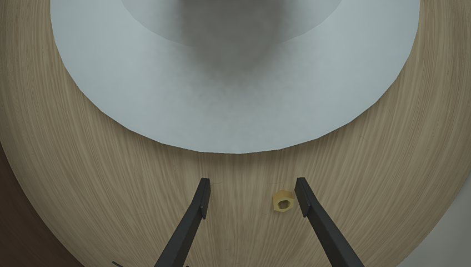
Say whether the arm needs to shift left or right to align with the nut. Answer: Right.
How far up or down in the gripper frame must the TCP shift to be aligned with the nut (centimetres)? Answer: Down: 2.5cm.
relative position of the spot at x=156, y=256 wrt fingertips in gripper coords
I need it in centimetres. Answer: Left: 12.2cm, then down: 15.0cm, then forward: 0.8cm.
